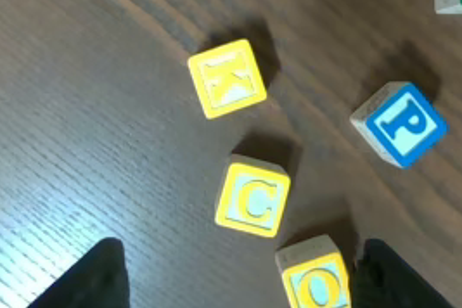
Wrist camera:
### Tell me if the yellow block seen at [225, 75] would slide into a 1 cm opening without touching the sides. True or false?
False

